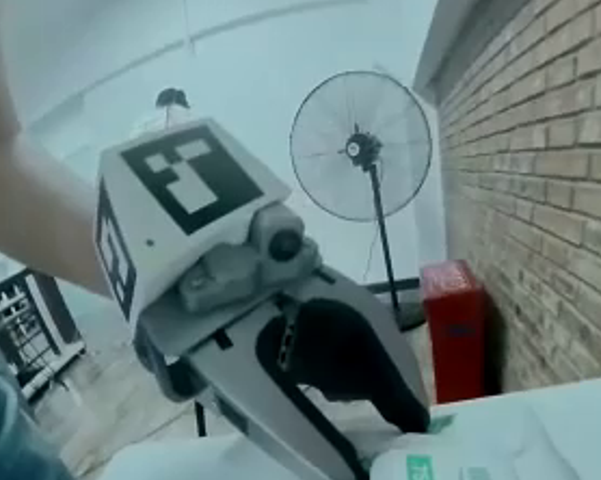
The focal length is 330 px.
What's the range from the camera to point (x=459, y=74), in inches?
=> The camera is 53.8 inches from point (x=459, y=74).
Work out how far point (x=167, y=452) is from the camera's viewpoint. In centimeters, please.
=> The depth is 25.4 centimeters.
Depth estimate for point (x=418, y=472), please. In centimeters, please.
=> It's 9.9 centimeters away.
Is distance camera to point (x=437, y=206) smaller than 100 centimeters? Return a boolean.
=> false
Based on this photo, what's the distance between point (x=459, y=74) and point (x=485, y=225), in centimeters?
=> Close to 72.7 centimeters.
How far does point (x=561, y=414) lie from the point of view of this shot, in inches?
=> Maybe 5.7 inches.
